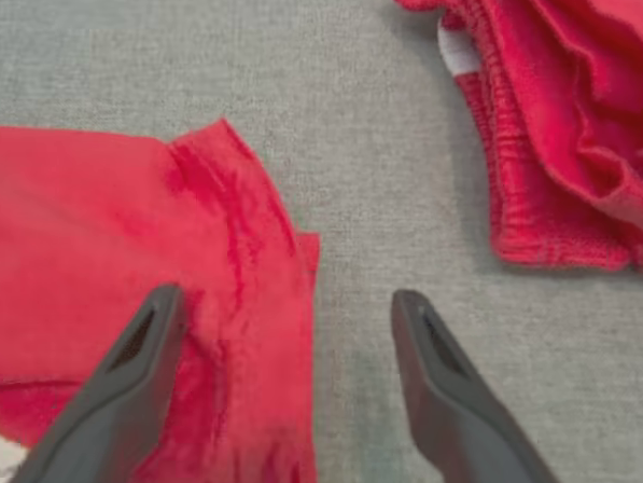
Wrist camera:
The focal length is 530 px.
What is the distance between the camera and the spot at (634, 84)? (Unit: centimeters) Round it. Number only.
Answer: 12
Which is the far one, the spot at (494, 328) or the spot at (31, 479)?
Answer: spot at (494, 328)
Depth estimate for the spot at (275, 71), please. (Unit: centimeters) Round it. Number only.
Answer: 19
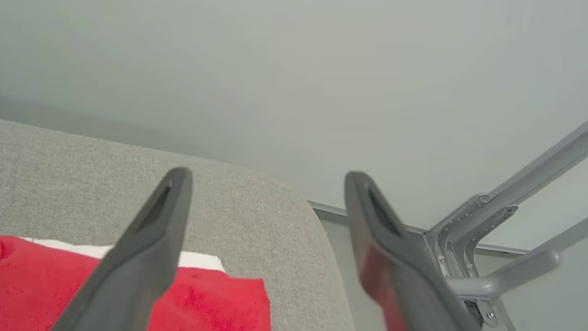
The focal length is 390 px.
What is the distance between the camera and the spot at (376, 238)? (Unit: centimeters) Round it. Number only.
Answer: 9
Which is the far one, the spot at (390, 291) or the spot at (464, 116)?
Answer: spot at (464, 116)
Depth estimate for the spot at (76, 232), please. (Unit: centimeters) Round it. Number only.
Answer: 27
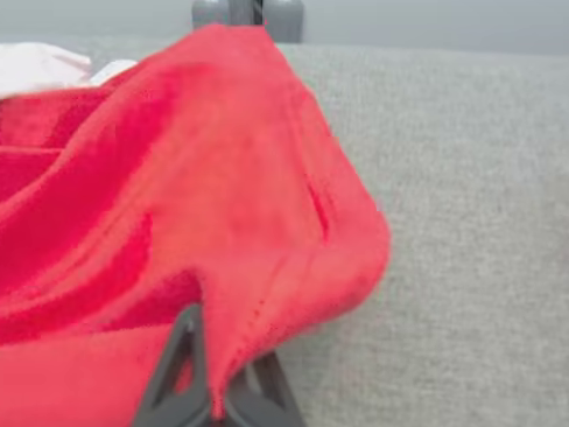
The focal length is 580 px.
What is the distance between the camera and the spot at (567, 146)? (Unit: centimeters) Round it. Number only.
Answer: 25
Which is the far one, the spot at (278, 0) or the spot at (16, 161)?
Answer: spot at (278, 0)
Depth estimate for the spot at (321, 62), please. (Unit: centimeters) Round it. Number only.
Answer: 31
